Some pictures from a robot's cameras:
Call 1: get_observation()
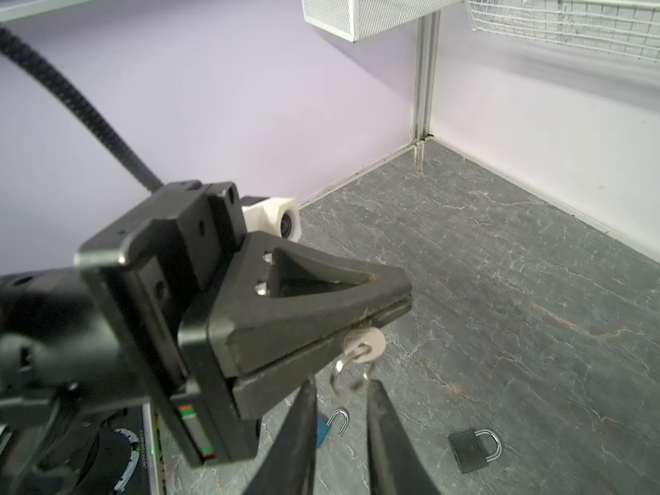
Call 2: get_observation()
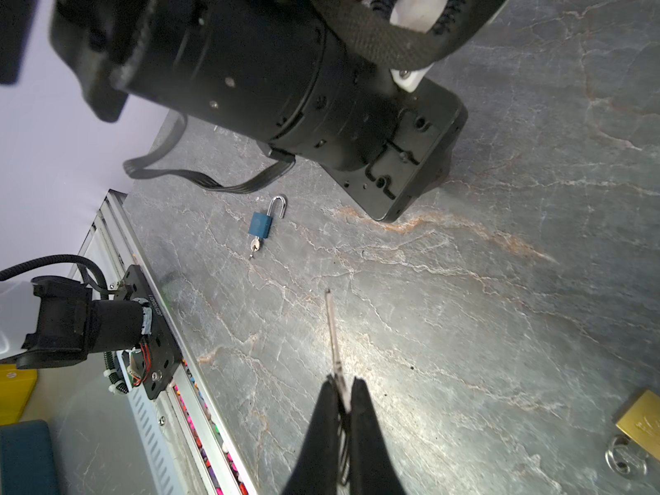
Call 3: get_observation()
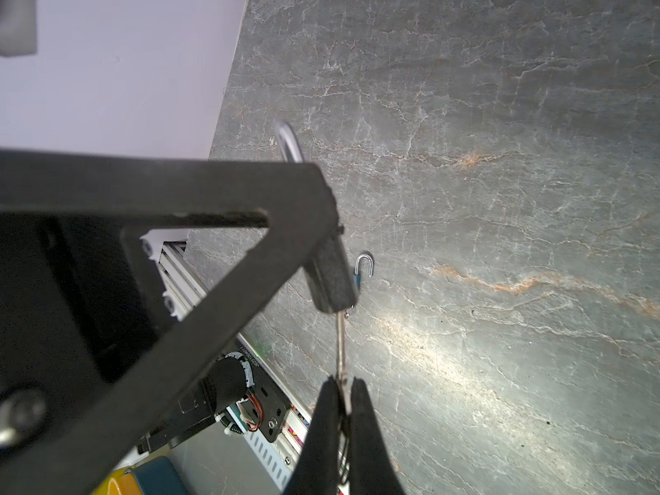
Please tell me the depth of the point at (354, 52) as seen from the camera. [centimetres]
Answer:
Somewhere near 32.3 cm.
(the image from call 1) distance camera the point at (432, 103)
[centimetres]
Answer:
Estimated at 66.9 cm.
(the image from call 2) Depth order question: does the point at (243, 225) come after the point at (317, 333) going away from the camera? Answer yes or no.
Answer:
yes
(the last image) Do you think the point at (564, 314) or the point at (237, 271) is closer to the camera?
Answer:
Pretty sure it's the point at (237, 271).
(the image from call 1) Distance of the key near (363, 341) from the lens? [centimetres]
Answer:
About 10.7 cm from the camera.
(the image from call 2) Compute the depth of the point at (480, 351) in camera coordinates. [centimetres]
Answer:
Estimated at 18.9 cm.
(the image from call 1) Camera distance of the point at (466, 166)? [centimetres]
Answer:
Maybe 59.6 cm.
